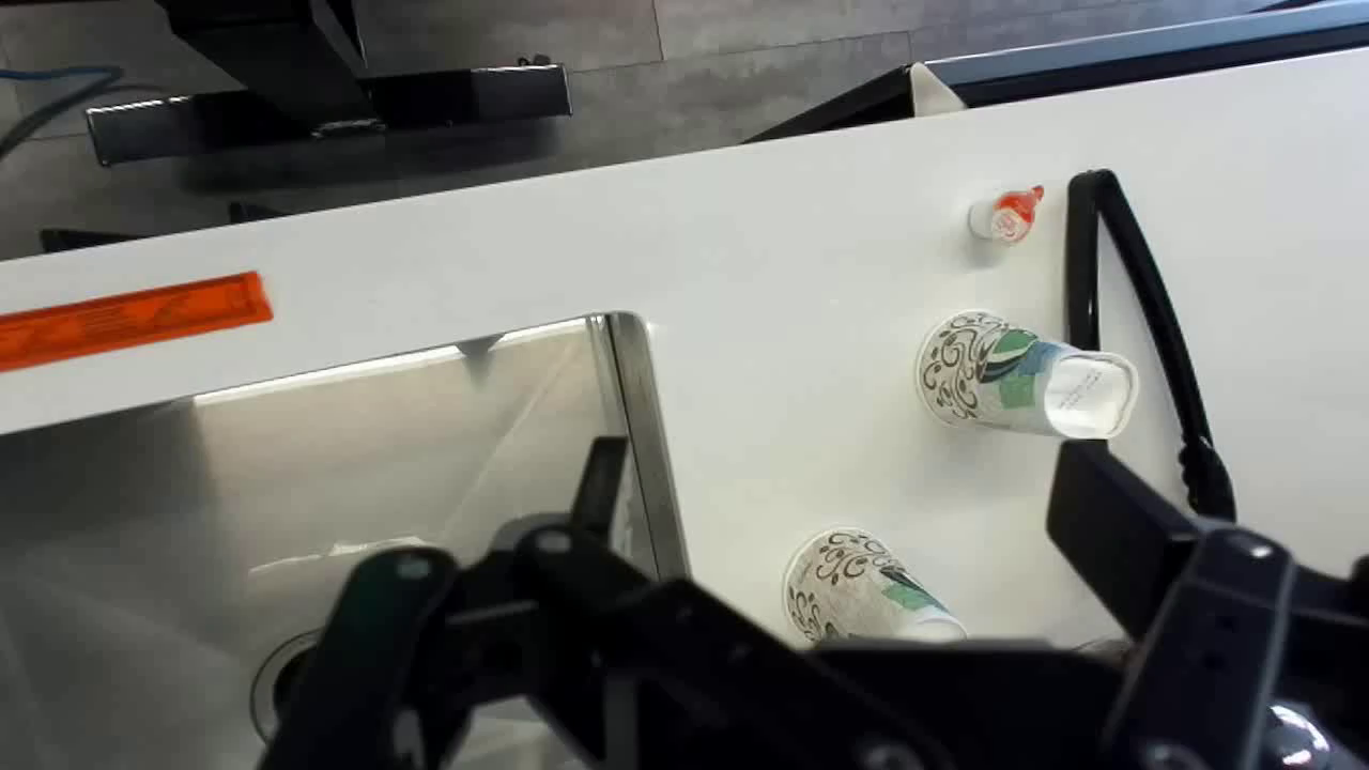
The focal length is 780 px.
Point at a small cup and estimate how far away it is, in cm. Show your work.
Pixel: (1010, 381)
Edges: (919, 362), (1137, 387)
Apparent span = √((1137 − 919)² + (387 − 362)²) = 219 px
Actual span ≈ 13.0 cm
Depth = focal length × actual span ÷ apparent span = 780 × 13.0 ÷ 219 = 46.3 cm
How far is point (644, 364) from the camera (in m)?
0.499
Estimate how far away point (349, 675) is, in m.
0.088
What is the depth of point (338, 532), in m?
0.631
